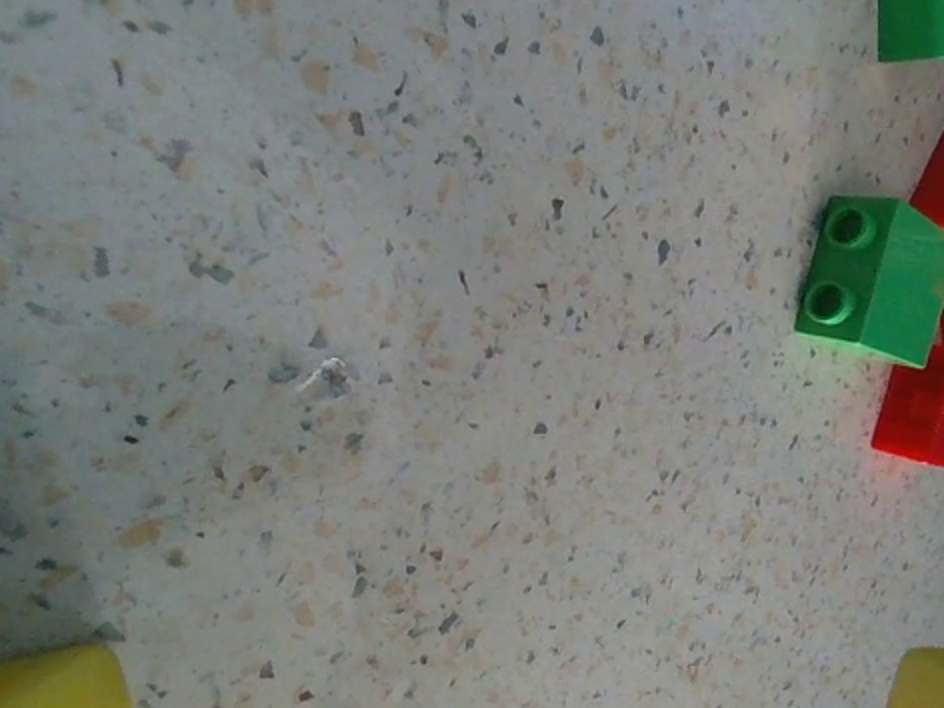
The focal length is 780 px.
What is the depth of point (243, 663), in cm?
10.4
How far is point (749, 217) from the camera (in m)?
0.153
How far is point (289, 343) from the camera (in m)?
0.098
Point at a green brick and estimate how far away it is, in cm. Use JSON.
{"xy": [877, 277], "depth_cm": 16.2}
